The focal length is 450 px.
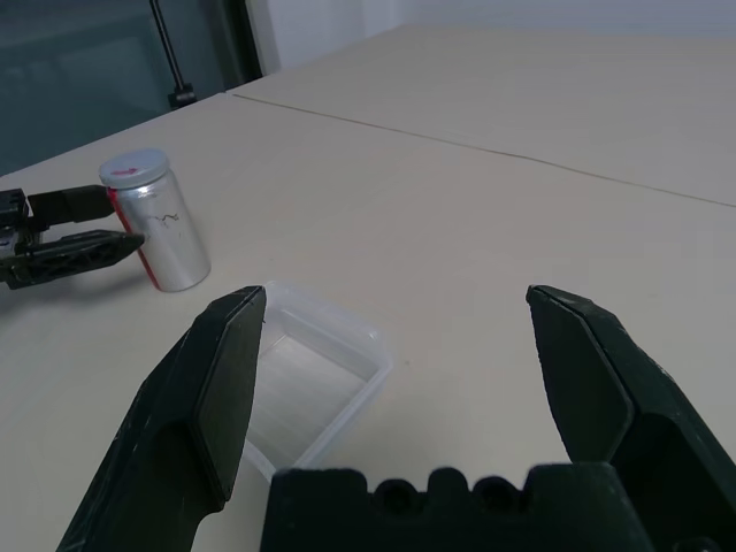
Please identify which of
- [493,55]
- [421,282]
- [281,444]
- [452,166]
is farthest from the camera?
[493,55]

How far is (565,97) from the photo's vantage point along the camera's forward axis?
0.66 meters

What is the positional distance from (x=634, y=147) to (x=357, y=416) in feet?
1.48

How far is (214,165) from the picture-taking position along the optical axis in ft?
2.03

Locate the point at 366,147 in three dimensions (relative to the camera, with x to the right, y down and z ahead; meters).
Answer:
(0.008, -0.167, 0.601)

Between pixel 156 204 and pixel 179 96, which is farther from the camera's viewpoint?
pixel 179 96

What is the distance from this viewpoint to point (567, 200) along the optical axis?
440mm

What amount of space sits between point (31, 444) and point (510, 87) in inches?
29.21

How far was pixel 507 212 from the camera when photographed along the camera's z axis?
0.44 metres

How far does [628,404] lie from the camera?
0.08m

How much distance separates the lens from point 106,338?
37.0 centimetres

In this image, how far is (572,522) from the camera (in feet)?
0.18

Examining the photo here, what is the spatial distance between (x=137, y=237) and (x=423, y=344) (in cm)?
23.4

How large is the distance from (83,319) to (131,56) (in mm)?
1251

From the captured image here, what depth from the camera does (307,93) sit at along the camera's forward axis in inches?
32.61

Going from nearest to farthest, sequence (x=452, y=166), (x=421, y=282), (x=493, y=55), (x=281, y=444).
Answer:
1. (x=281, y=444)
2. (x=421, y=282)
3. (x=452, y=166)
4. (x=493, y=55)

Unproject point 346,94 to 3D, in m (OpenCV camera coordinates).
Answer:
(-0.023, -0.313, 0.793)

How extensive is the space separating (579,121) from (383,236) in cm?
34.2

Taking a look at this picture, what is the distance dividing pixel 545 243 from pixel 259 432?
0.920 feet

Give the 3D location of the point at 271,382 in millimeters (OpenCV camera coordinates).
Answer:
(-60, 74, 312)

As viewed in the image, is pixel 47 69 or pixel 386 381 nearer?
pixel 386 381

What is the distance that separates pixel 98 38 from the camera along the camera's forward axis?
1.26m

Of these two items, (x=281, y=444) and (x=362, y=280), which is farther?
(x=362, y=280)
